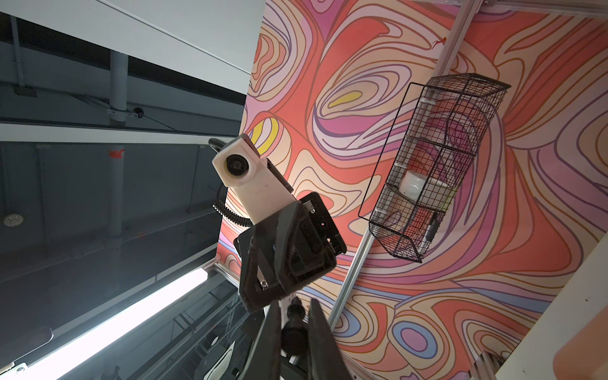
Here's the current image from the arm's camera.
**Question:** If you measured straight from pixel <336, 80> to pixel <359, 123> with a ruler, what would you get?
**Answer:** 14.1 cm

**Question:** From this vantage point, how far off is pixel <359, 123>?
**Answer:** 62.6 cm

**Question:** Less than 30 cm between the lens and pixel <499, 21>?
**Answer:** No

